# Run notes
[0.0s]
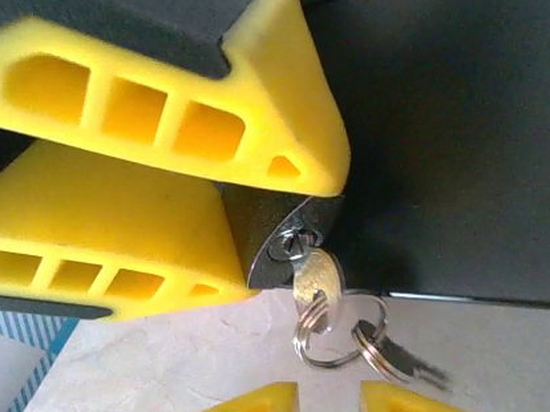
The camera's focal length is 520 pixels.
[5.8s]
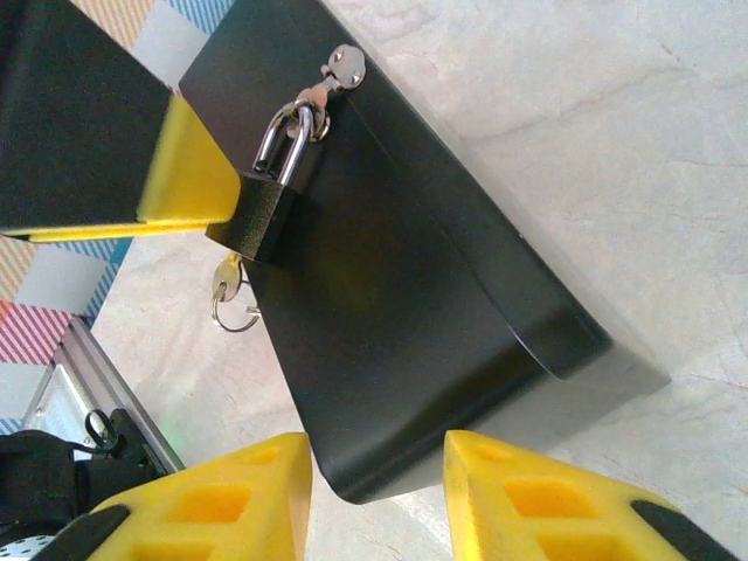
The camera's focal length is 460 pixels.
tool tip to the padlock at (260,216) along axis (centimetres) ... 8
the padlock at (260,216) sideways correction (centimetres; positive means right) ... -4
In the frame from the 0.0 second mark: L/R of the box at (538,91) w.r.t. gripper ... right
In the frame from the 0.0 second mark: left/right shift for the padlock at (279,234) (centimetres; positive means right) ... -1
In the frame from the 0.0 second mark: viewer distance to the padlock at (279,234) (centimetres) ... 10
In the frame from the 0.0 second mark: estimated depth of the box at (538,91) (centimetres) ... 8
